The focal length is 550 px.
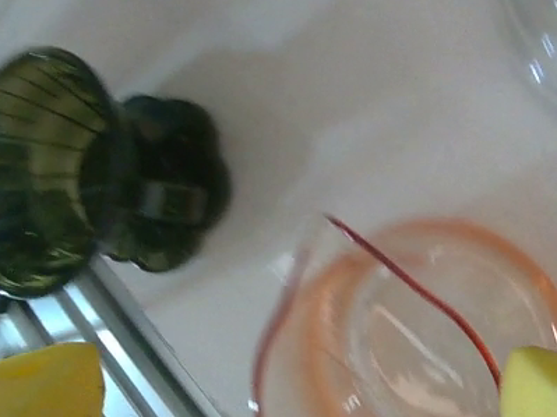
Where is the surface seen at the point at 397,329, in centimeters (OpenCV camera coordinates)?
(5.1, 5.1, 23.6)

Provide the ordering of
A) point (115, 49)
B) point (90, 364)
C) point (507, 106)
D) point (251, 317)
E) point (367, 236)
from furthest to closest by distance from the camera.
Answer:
point (115, 49)
point (251, 317)
point (367, 236)
point (507, 106)
point (90, 364)

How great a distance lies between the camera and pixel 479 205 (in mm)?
220

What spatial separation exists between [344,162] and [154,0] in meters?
0.152

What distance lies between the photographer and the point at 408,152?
23.5 centimetres

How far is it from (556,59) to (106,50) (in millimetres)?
246

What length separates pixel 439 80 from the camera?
0.749 feet

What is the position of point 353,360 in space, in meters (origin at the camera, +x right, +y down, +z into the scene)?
(0.033, 0.067, 0.245)

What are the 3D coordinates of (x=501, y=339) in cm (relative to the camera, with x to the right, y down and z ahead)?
(8.7, 5.1, 21.4)

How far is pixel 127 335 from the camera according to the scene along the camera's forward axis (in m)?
0.314

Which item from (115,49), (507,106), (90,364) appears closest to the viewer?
(90,364)

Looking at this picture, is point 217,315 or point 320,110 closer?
point 320,110

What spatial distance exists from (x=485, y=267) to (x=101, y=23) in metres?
0.259

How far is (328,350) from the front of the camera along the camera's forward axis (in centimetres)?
25.1

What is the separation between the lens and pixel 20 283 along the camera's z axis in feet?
0.768

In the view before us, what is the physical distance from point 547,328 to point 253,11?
0.198m

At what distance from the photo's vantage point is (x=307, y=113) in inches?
10.20

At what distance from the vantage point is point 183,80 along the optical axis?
11.68 inches

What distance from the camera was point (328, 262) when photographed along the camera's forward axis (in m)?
0.253

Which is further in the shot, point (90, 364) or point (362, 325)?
point (362, 325)

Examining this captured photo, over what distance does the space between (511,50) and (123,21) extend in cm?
21.9

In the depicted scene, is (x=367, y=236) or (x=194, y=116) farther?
(x=194, y=116)
